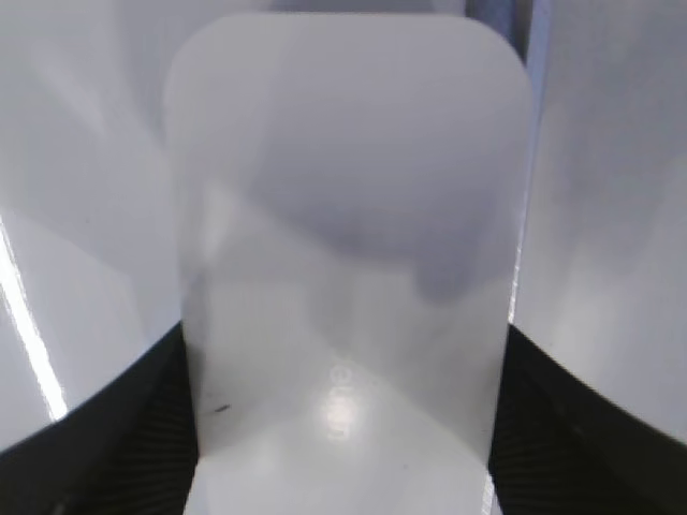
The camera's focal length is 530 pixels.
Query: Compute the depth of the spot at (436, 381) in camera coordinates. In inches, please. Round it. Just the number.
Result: 4
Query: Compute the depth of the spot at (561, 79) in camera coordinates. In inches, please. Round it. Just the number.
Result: 5
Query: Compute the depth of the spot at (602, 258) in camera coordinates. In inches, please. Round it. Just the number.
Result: 6
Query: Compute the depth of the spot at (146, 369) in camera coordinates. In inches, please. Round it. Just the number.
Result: 4
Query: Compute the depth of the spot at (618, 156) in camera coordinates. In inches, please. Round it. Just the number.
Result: 5
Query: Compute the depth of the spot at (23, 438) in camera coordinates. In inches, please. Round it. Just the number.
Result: 7
